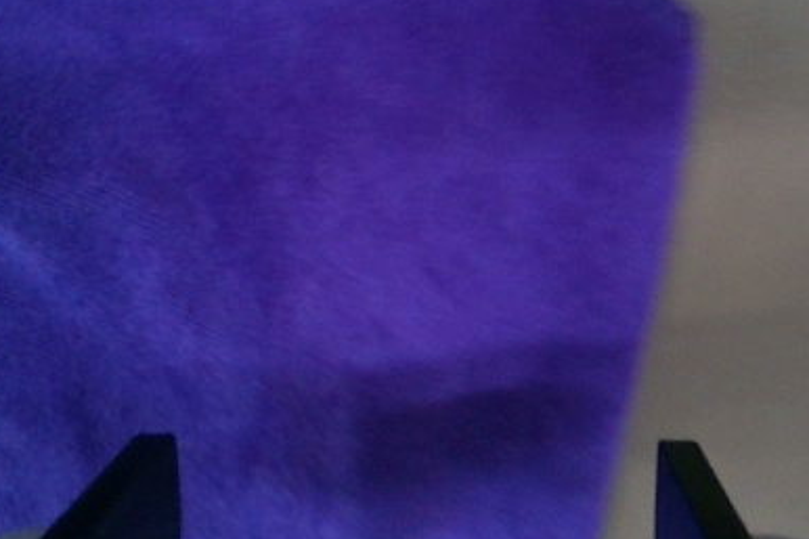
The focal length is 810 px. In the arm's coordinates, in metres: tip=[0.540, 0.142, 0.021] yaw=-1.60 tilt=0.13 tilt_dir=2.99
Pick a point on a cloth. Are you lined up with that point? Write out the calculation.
Cloth: pixel (302, 114)
Spot straight below the gripper: (432, 398)
Offset right in the image ≈ -0.025 m
Offset up in the image ≈ 0.066 m
Image right, in the arm's axes = (cos(yaw), sin(yaw)) = (cos(-1.60), sin(-1.60)) = (-0.029, -1.000)
Image up, in the arm's axes = (-sin(yaw), cos(yaw)) = (1.000, -0.029)
Move = offset right * image right + offset up * image up = -0.025 * (-0.029, -1.000) + 0.066 * (1.000, -0.029) = (0.067, 0.023) m
New position = tip + move = (0.540, 0.142) + (0.067, 0.023) = (0.607, 0.165) m
Distance to move = sqrt(0.067^2 + 0.023^2) = 0.071 m
Lined up (within 0.02 m)? 0.071 >= 0.02, so no
